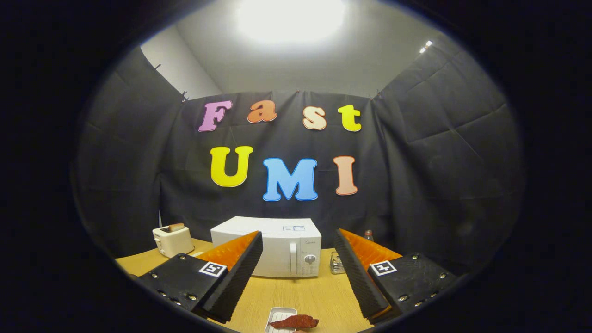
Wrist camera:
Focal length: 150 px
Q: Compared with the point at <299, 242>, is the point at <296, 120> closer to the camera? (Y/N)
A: N
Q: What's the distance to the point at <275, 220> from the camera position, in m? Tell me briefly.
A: 0.651 meters.
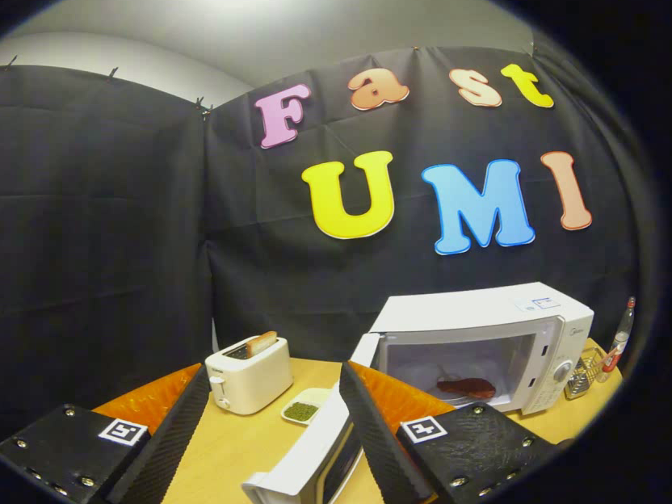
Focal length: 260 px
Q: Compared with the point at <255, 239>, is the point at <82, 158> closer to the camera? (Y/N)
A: Y
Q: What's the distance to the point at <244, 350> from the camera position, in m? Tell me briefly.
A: 0.514 meters.
